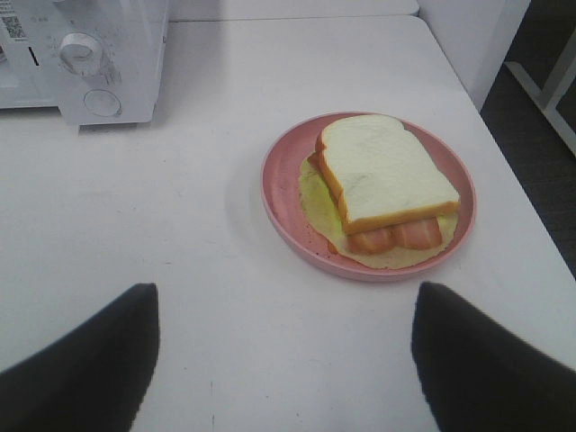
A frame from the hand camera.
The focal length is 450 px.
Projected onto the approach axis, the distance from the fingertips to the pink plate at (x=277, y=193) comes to 324 millimeters.
